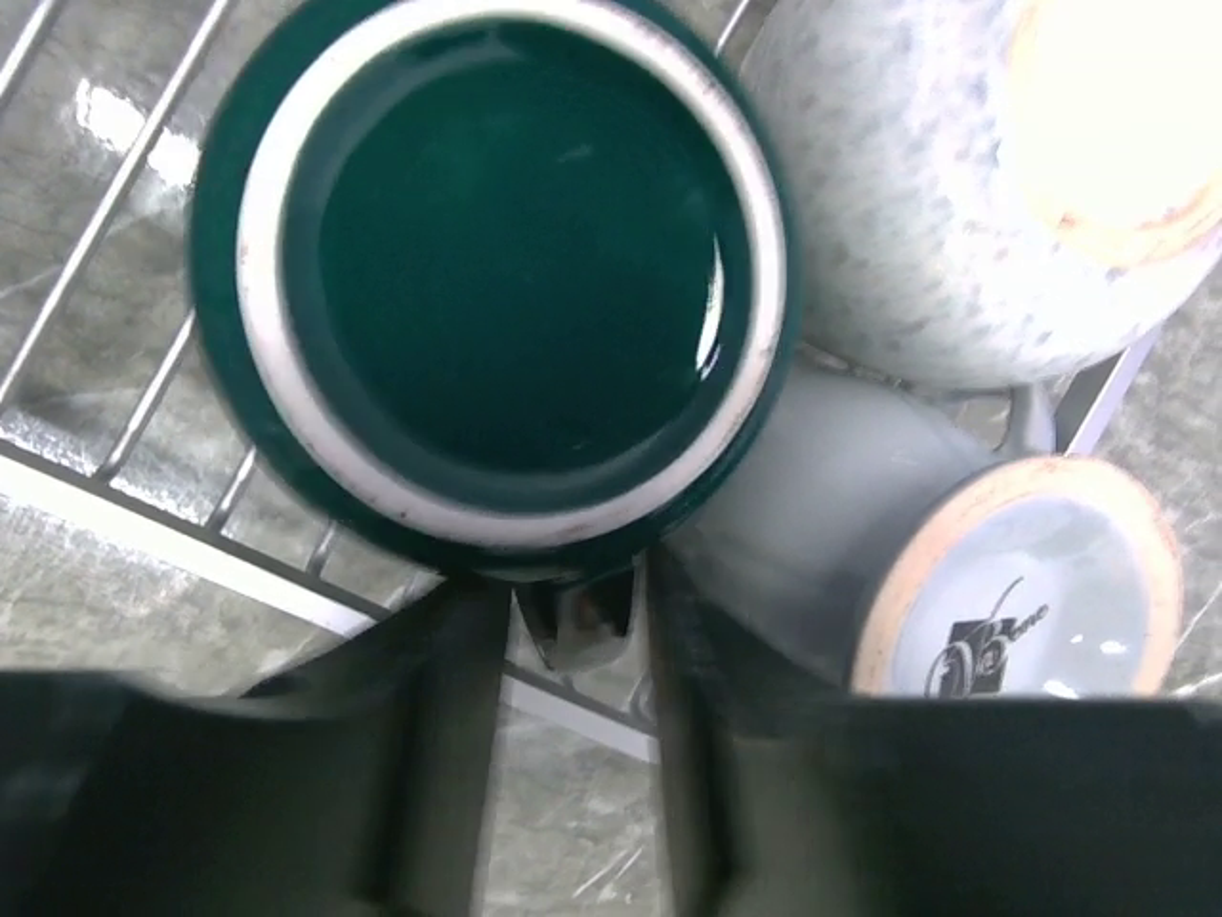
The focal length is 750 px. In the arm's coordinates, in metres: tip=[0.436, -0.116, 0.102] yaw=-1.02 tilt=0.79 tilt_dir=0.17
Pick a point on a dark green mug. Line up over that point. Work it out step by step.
Dark green mug: pixel (518, 251)
Spot straight below the gripper: (578, 552)
Offset right in the picture: about -0.020 m
Offset up in the picture: about 0.053 m
Picture right, in the arm's axes = (cos(yaw), sin(yaw)) = (cos(-1.02), sin(-1.02)) = (0.523, -0.852)
Picture up, in the arm's axes = (-sin(yaw), cos(yaw)) = (0.852, 0.523)
Move = offset right * picture right + offset up * picture up = -0.020 * (0.523, -0.852) + 0.053 * (0.852, 0.523) = (0.035, 0.045) m
Goal = tip + move = (0.436, -0.116) + (0.035, 0.045) = (0.471, -0.071) m
Length of the move = sqrt(0.035^2 + 0.045^2) = 0.057 m
Lined up already (within 0.02 m)? 0.057 >= 0.02, so no
